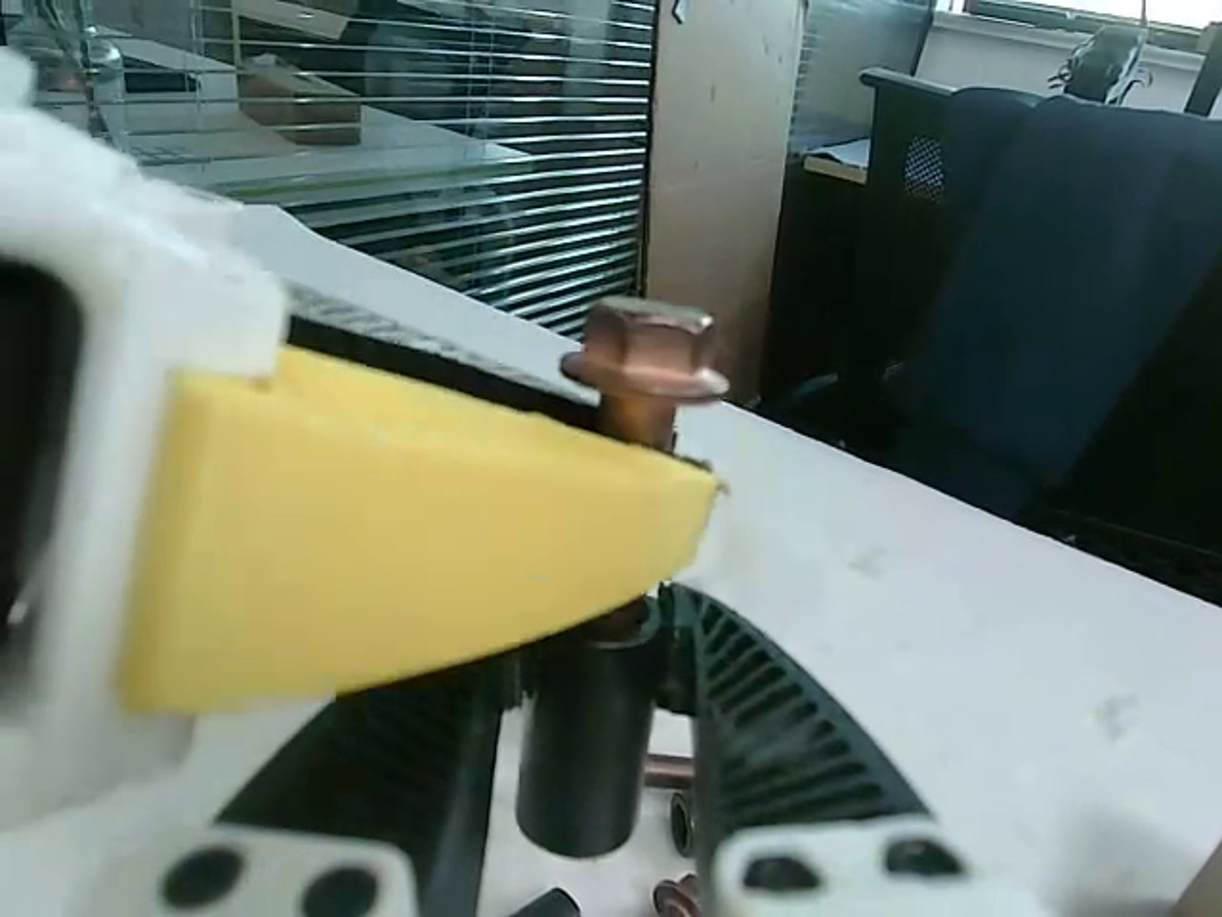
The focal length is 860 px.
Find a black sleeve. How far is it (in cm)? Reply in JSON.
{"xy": [585, 757], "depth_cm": 11.7}
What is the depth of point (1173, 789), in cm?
30.7
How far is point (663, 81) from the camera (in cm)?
117.0
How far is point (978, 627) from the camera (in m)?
0.373
